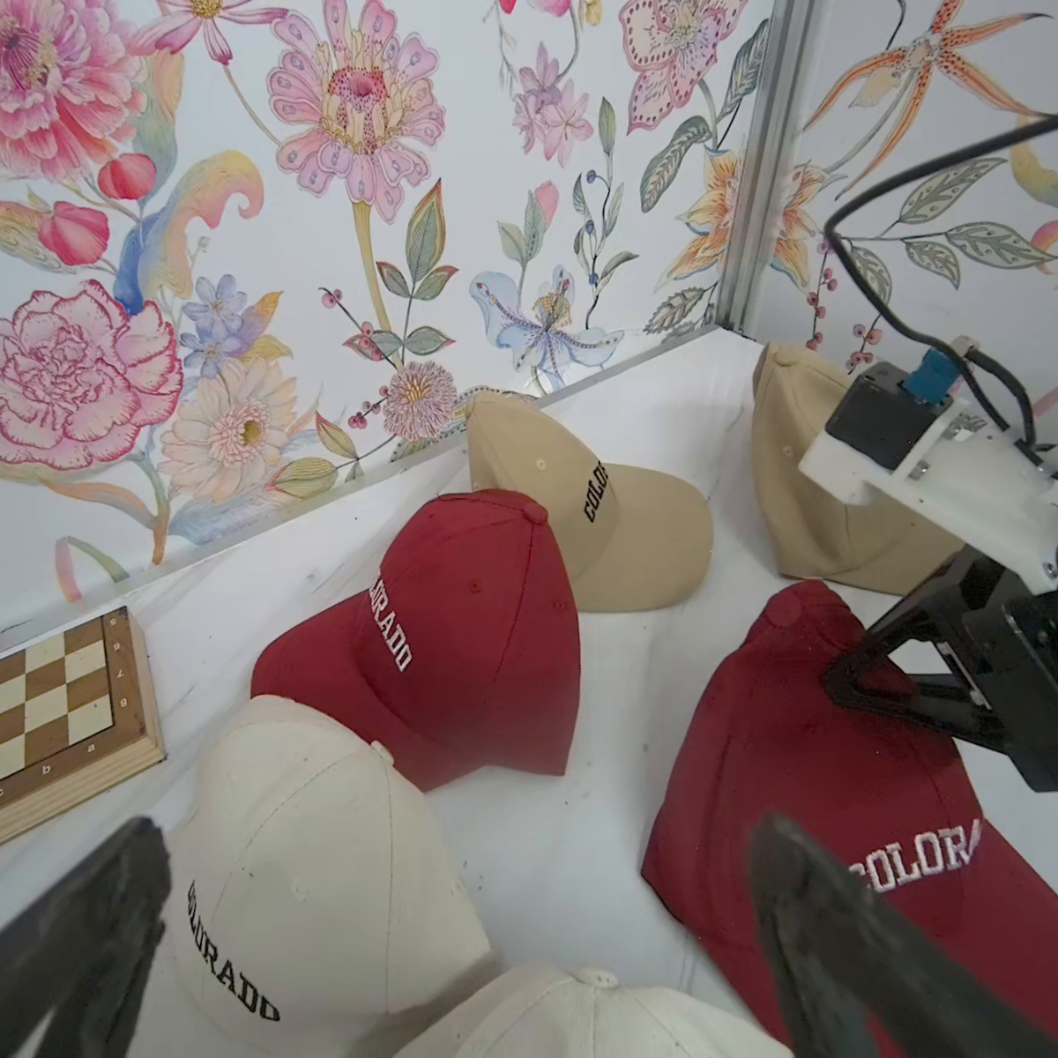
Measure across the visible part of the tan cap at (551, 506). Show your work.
True size ~ 19.7 cm
Opposite edges: (469, 466), (702, 580)
Apparent size = sqrt((702 - 469)**2 + (580 - 466)**2) = 259 px
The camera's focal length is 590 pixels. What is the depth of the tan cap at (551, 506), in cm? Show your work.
Distance from the camera = focal length * true size / apparent size = 590 * 19.7 / 259 = 44.9 cm
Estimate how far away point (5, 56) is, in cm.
35.1
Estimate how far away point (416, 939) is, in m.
0.235
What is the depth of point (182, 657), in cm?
44.7
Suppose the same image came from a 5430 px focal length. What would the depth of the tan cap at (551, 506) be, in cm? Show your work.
Distance from the camera = focal length * true size / apparent size = 5430 * 19.7 / 259 = 413.0 cm
